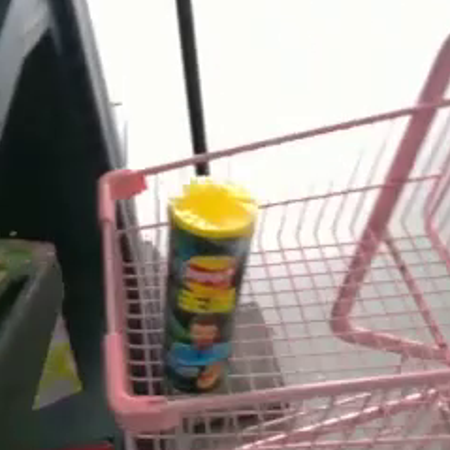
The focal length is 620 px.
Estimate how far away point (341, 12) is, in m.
2.687
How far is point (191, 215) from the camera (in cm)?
45.7
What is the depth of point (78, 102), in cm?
69.6
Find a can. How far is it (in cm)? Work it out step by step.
Location: (206, 283)
Endpoints: (166, 279), (240, 294)
Size in the image = √((240 - 166)² + (294 - 279)²) = 76 px
Actual size ≈ 6.2 cm
Depth = focal length × actual size / size in the image = 620 × 6.2 / 76 = 50.6 cm
